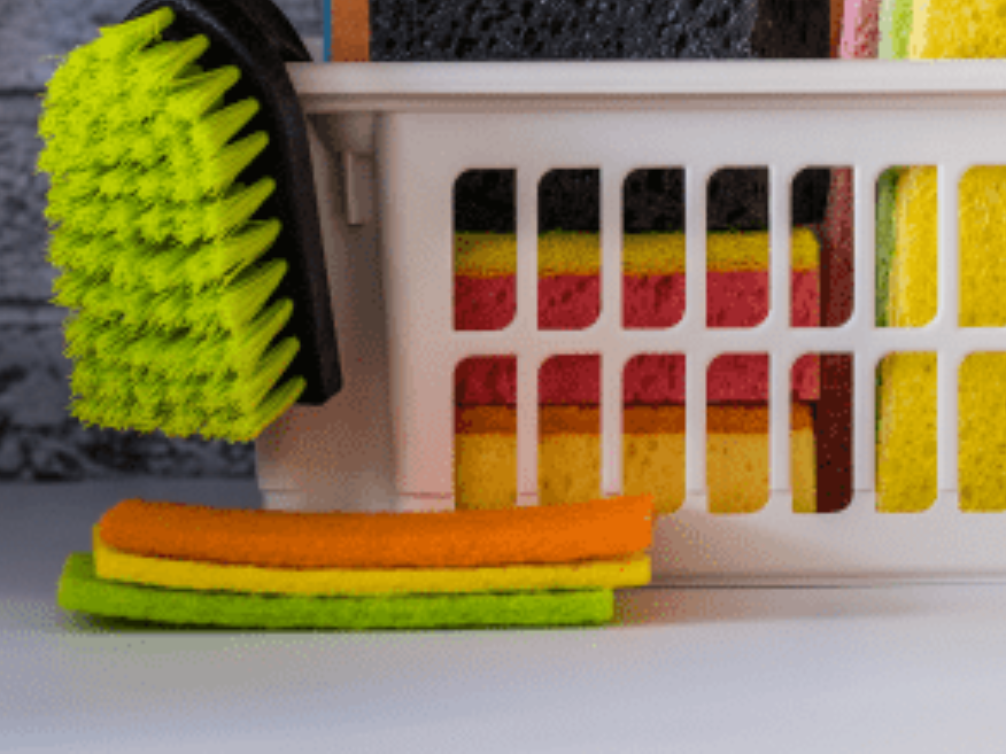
I need to know: is the orange cleaning cloth near (380, 538) over 1300 mm from the camera?
1: Yes
2: No
2
How far does the camera sit from the point at (98, 259)?
1: 600 mm
2: 323 mm
1
How far is the white plastic basket near (869, 125) from where the picture was taken?
1: 2285 mm
2: 1190 mm
3: 4384 mm
4: 620 mm
4
